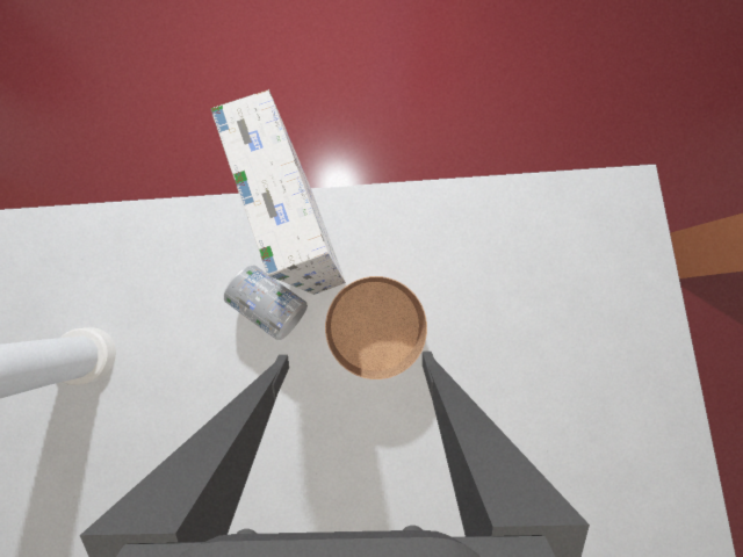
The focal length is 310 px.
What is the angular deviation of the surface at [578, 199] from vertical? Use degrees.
90

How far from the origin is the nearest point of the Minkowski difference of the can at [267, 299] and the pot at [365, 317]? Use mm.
38

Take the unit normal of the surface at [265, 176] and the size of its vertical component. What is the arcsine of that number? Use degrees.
90

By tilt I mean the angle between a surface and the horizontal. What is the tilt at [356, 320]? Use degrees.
0

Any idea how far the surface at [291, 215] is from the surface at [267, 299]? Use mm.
209

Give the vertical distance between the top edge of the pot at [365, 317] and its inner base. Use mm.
63

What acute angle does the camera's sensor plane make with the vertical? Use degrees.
83

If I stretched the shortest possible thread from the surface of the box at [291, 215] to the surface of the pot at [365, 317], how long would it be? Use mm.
12

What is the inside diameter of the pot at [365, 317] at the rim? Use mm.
150

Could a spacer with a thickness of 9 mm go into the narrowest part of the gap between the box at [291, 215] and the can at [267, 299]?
yes

